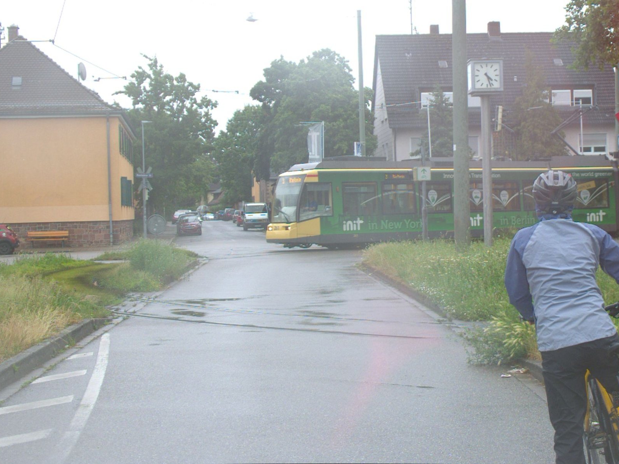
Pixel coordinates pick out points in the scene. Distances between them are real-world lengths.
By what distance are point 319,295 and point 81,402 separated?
494 inches

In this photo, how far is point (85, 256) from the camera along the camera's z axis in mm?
38189

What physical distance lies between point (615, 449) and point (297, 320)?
38.5 ft

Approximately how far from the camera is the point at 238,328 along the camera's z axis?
16497mm

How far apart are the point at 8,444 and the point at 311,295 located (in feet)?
47.2

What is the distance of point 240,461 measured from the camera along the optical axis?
8024mm

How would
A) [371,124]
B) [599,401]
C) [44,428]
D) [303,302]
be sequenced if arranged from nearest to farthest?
[599,401]
[44,428]
[303,302]
[371,124]

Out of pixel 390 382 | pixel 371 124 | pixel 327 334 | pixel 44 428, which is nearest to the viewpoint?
pixel 44 428

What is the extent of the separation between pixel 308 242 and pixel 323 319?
31.2 metres

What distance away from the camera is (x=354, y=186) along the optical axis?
49100 millimetres

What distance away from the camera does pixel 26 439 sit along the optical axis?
28.7ft

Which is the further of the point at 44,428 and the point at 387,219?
the point at 387,219

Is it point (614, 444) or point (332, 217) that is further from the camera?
point (332, 217)

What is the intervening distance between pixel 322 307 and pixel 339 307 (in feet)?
0.92

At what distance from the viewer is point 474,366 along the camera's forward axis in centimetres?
1195

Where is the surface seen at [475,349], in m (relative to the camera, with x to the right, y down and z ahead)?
(1.54, 1.08, 12.26)

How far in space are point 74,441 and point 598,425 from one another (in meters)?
3.69

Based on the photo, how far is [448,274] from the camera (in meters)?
22.1

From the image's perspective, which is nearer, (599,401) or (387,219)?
(599,401)

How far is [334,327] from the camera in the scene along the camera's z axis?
16.4m

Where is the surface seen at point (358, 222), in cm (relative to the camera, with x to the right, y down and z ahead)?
(182, -36, 4911)

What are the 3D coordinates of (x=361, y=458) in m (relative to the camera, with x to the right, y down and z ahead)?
(0.32, 1.37, 8.07)

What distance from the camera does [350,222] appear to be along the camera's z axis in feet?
161
